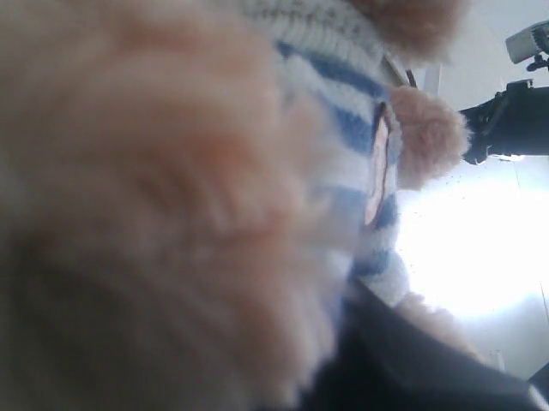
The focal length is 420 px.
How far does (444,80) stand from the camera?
2.206ft

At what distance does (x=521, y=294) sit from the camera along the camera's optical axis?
0.701m

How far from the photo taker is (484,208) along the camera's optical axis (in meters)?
0.667

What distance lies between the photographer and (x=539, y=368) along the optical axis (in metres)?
0.674

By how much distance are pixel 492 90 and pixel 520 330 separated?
0.491 metres

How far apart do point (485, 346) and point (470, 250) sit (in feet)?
0.401

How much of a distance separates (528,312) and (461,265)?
0.264 metres

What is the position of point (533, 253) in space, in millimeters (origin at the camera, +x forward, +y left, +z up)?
(817, -499, -128)

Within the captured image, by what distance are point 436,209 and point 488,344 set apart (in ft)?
0.633

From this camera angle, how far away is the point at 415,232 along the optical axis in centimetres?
47.0

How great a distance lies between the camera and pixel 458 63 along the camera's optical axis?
2.462ft

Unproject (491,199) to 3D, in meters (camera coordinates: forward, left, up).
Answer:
(0.706, -0.363, -0.022)

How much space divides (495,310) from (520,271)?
0.567ft

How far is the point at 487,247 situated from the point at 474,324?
0.482ft

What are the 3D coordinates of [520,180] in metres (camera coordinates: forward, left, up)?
(0.884, -0.513, 0.013)

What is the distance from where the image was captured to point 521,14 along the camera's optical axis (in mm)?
1002

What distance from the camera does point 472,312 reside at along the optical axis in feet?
1.756

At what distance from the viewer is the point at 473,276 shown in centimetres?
56.3
